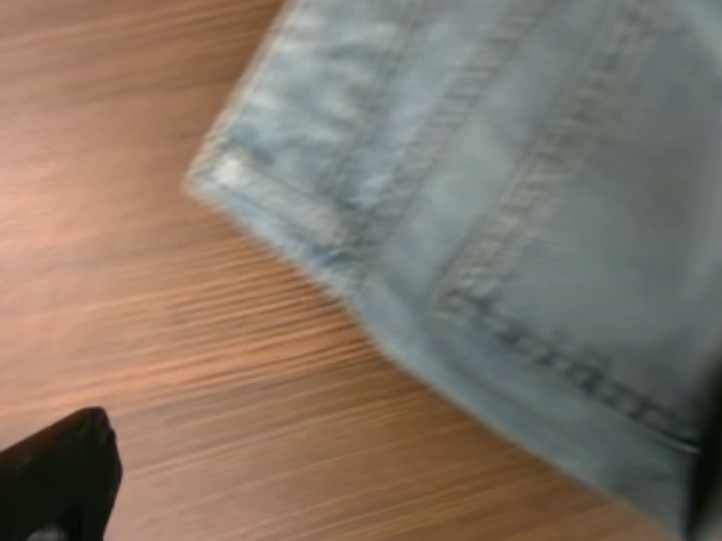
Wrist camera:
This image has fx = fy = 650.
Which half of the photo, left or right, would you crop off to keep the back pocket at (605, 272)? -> left
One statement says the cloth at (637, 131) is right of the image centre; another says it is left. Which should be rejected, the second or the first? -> the second
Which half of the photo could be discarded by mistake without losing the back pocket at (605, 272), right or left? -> left
